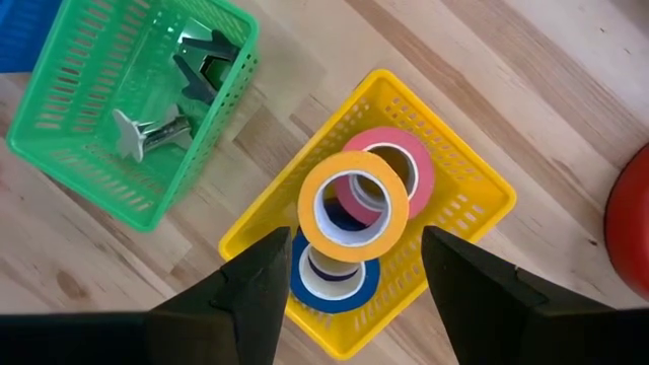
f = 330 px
Q: In the camera view, which way is the yellow bin located at (461, 228) from the green bin located at (71, 142): left or right?
(A) right (B) left
A: (A)
Q: Image-space vertical direction needed to move the green bin located at (71, 142) onto the yellow bin located at (461, 228): up or down?
(A) down (B) up
A: (A)
